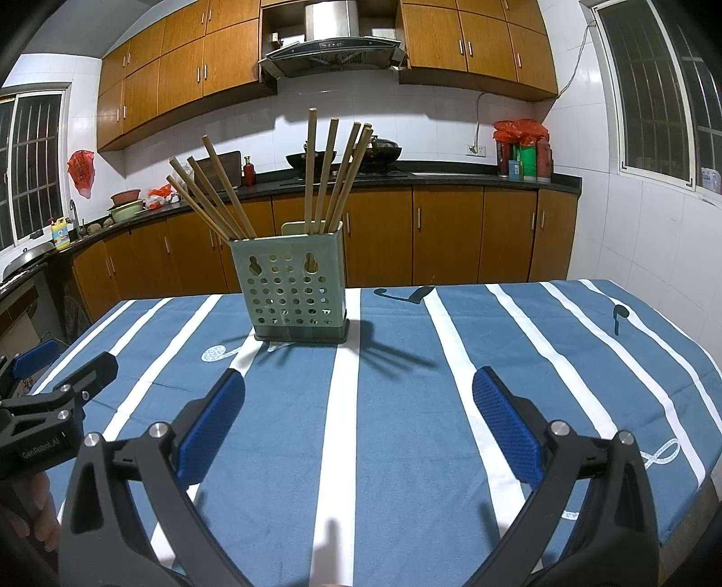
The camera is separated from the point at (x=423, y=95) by 1.59 m.
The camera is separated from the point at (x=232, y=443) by 0.21 m.
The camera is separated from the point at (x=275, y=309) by 0.34 m.
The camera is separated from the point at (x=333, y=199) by 0.27 m.
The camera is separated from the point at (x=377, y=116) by 1.67 m.
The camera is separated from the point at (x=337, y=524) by 0.15 m.
